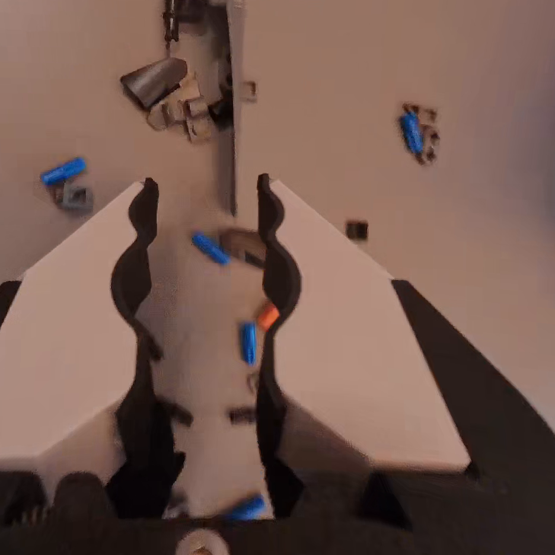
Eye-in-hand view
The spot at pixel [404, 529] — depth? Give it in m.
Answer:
0.062 m.
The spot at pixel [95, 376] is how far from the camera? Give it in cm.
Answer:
7.2 cm.
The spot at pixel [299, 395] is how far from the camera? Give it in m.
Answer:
0.075 m.
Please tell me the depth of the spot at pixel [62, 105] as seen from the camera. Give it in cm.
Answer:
15.6 cm.
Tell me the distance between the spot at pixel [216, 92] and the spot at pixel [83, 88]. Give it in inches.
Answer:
1.9 in.
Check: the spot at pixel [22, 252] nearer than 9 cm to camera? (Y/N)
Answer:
N.
